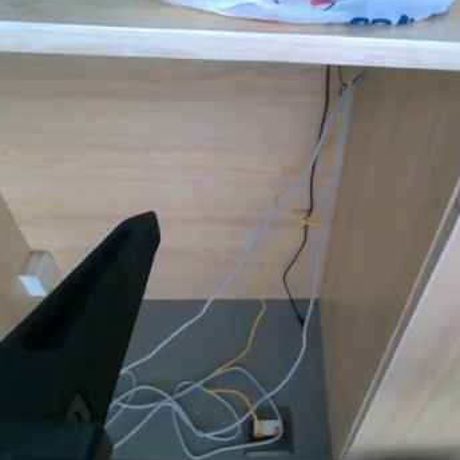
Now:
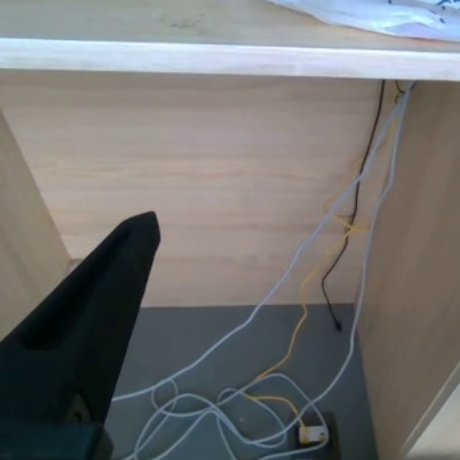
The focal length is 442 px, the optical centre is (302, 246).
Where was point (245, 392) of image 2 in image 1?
[202, 385]
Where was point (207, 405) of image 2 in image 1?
[164, 398]
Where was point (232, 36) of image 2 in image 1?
[65, 17]
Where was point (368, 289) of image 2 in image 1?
[326, 284]
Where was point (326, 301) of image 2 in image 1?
[288, 296]
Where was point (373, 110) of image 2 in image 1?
[321, 102]
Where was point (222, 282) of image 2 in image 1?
[185, 275]
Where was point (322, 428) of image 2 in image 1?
[277, 422]
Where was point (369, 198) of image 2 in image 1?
[324, 192]
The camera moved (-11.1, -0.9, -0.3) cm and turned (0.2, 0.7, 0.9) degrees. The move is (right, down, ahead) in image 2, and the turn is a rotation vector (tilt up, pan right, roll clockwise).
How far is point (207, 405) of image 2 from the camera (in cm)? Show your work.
Same point in image 1: (164, 398)
Lens distortion: small
Without the rotation = (164, 398) rotated by (-0.2, -0.7, -0.9) degrees = (160, 403)
Disparity in x = 160 - 207 = -47 px
Pixels from centre = 160 - 302 = -142 px
Depth = (focal length * move right - pixels from centre * move ahead) / disparity = (442 * (-11.1) - (-142) * (-0.3)) / (-47) = (-4906.2 - 42.6) / (-47) = -4948.8 / (-47) = 105.3 cm
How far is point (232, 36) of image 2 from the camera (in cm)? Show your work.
Same point in image 1: (65, 17)
Lens distortion: too large to triangulate
Depth by eye ≈ 27.6 cm
